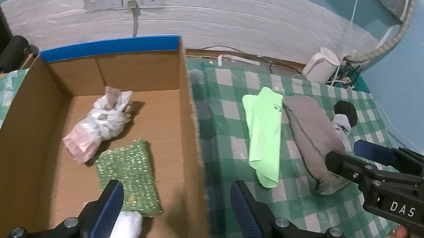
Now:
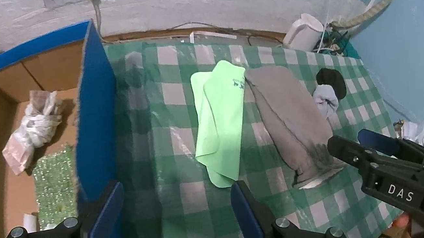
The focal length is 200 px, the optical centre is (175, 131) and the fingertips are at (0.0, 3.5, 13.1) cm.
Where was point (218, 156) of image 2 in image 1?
[263, 163]
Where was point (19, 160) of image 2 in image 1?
[85, 150]
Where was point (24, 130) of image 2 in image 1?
[94, 121]
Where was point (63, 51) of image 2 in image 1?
[144, 56]
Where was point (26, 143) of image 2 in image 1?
[95, 135]
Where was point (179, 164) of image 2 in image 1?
[237, 166]
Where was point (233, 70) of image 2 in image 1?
[273, 96]
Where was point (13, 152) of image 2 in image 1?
[78, 141]
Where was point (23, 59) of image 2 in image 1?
[99, 55]
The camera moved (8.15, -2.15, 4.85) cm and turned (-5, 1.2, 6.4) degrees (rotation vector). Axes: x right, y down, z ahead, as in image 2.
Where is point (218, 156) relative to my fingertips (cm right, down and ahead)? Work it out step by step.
In image 1: (263, 163)
Lens distortion: too large to triangulate
Estimated depth ≈ 24.1 cm
Right of the camera = (x − centre x) × depth ÷ focal length = (218 − 175) × 24.1 ÷ 200 = 5.2 cm
Down from the camera = (y − centre y) × depth ÷ focal length = (156 − 131) × 24.1 ÷ 200 = 3.0 cm
Offset = (right, down, depth) − fingertips = (5.2, 3.0, 24.1) − (0.0, 3.5, 13.1) = (5.2, -0.5, 11.0) cm
Between the fingers? no
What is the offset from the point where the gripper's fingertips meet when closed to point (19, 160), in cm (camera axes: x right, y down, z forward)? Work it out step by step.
In image 1: (85, 150)
Lens distortion: too large to triangulate
Estimated depth ≈ 20.5 cm
Right of the camera ≈ -20.9 cm
Down from the camera ≈ 3.9 cm
Offset = (right, down, depth) − fingertips = (-20.9, 3.9, 20.5) − (0.0, 3.5, 13.1) = (-20.9, 0.4, 7.4) cm
Between the fingers? no
